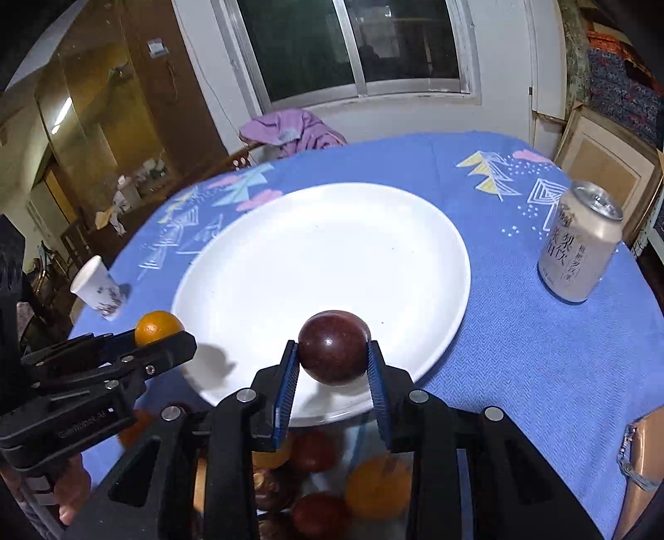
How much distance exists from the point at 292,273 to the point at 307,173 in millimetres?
228

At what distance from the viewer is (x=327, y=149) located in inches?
17.44

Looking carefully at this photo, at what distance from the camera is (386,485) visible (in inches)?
3.74

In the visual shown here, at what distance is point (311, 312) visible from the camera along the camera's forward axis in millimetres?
204

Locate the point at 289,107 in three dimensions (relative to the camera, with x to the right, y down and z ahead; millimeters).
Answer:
(-242, -970, 1153)

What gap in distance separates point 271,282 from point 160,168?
5.031ft

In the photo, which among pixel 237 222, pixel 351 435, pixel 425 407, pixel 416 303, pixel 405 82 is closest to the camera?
pixel 425 407

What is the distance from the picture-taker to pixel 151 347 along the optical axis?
111 millimetres

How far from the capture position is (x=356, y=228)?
10.24 inches

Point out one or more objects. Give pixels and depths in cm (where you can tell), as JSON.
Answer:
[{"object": "wood cabinet", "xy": [103, 103]}, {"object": "drink can", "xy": [580, 245]}, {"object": "window", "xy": [352, 42]}, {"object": "purple garment", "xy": [291, 130], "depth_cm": 87.2}]

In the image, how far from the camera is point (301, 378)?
0.168 m

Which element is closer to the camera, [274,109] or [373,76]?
[373,76]

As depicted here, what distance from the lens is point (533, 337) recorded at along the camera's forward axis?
147 mm

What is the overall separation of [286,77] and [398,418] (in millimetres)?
1523

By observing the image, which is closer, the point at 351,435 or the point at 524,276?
the point at 351,435

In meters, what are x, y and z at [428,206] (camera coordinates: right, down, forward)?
(0.087, -0.071, 0.217)

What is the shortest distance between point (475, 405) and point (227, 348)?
19.1 cm

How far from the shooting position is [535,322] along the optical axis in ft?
0.503
